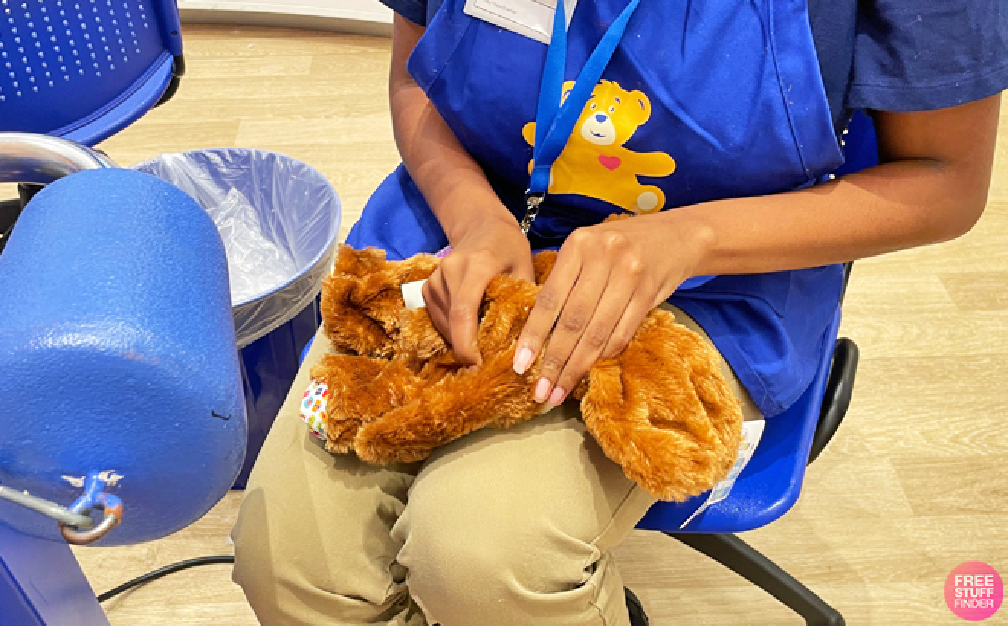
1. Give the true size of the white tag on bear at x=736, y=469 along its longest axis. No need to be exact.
about 10 cm
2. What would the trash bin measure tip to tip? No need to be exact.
about 40 cm
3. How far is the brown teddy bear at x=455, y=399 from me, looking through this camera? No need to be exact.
about 92 cm
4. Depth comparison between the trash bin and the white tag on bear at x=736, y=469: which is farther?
the trash bin
